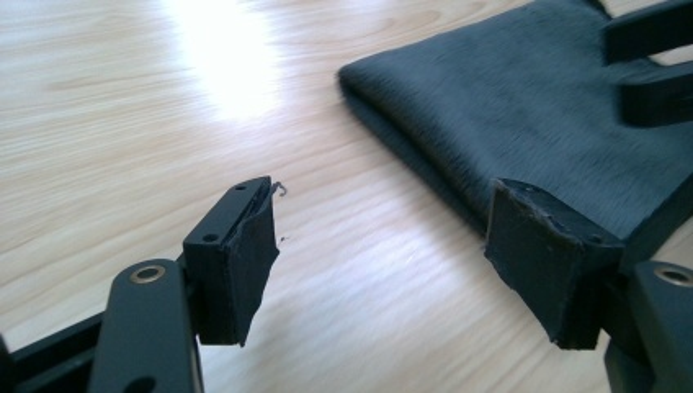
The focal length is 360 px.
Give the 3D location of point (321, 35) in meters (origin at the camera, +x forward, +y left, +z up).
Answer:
(0.237, 0.017, 0.108)

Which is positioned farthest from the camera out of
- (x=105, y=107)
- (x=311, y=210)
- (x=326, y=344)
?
(x=105, y=107)

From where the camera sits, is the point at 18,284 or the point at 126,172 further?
the point at 126,172

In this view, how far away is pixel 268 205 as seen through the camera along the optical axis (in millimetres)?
91

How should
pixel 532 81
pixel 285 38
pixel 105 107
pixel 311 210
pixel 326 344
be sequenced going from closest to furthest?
pixel 326 344 < pixel 311 210 < pixel 105 107 < pixel 532 81 < pixel 285 38

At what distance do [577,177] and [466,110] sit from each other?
0.063m

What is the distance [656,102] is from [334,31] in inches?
7.15

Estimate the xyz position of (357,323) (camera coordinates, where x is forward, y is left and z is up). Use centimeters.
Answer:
(12.8, -0.4, -4.6)

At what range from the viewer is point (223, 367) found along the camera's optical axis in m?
0.115

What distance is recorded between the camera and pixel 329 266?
0.140 metres

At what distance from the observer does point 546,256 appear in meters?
0.077

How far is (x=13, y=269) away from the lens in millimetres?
126

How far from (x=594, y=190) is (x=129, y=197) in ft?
0.690

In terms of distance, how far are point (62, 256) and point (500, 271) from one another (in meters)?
0.151

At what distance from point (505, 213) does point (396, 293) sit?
0.195ft

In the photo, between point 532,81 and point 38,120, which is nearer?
point 38,120

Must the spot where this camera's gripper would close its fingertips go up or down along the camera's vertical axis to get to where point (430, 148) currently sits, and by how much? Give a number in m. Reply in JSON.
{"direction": "up", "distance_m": 0.030}

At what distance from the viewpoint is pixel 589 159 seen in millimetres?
180

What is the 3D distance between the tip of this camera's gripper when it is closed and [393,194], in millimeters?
53

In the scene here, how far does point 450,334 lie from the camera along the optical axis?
12.9cm

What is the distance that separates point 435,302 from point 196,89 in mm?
162

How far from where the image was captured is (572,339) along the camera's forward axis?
7.3 cm

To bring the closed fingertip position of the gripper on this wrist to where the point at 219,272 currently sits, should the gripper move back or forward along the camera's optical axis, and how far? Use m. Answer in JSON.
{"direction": "back", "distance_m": 0.043}

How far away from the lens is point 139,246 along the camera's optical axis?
136 millimetres

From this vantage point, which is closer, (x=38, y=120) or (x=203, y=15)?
(x=38, y=120)

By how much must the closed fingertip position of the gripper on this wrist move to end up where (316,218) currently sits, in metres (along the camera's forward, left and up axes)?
(0.038, 0.023, -0.002)

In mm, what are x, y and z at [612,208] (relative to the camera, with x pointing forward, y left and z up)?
(164, -123, -6)
